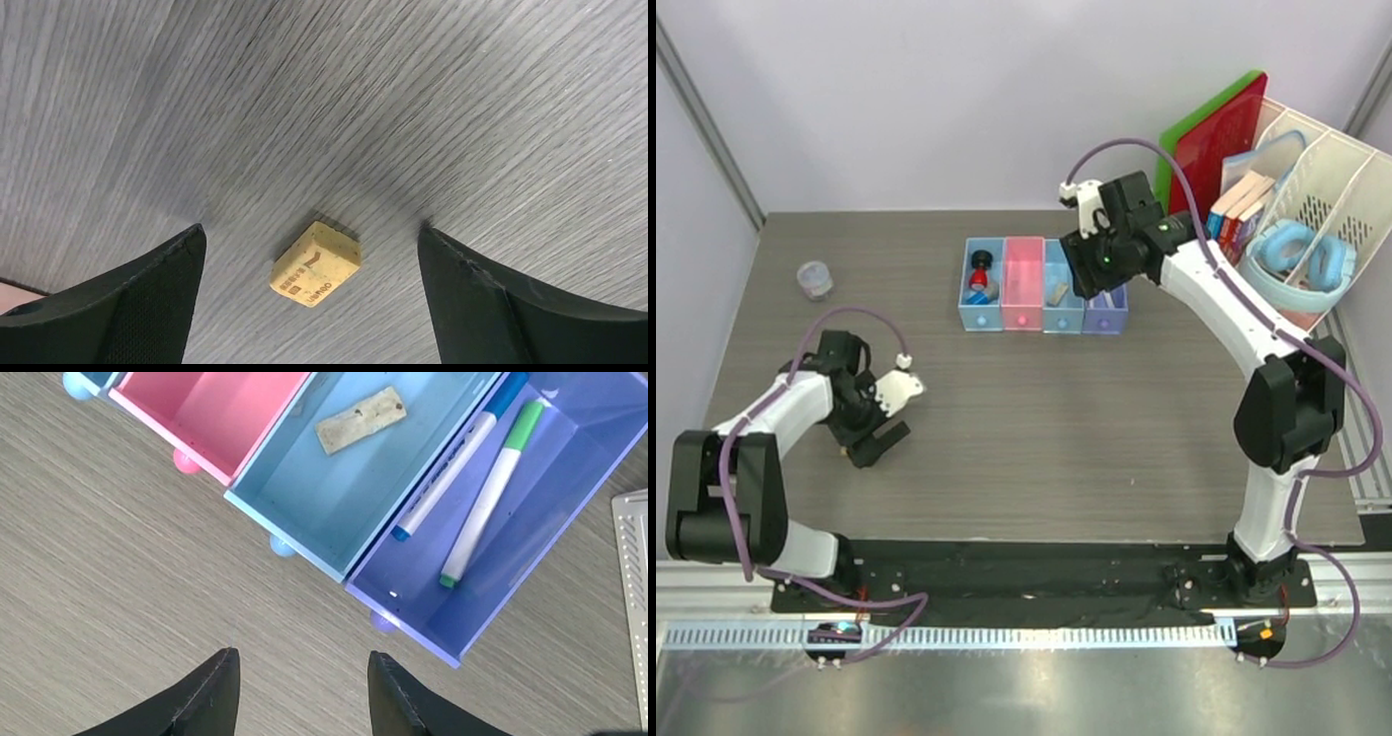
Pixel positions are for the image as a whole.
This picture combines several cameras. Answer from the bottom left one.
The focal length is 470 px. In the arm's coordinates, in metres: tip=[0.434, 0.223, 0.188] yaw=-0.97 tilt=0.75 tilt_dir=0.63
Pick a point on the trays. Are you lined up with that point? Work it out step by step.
Trays: at (238, 378)
Spot straight below the gripper: (313, 599)
Offset right in the image: about -0.048 m
Offset up in the image: about 0.141 m
Image right, in the arm's axes = (cos(yaw), sin(yaw)) = (cos(-0.97), sin(-0.97)) = (0.565, -0.825)
Image up, in the arm's axes = (-sin(yaw), cos(yaw)) = (0.825, 0.565)
Move = offset right * image right + offset up * image up = -0.048 * (0.565, -0.825) + 0.141 * (0.825, 0.565) = (0.089, 0.119) m
New position = tip + move = (0.434, 0.223) + (0.089, 0.119) = (0.523, 0.342) m
Distance to move = sqrt(0.089^2 + 0.119^2) = 0.149 m
Lined up (within 0.02 m)? 0.149 >= 0.02, so no
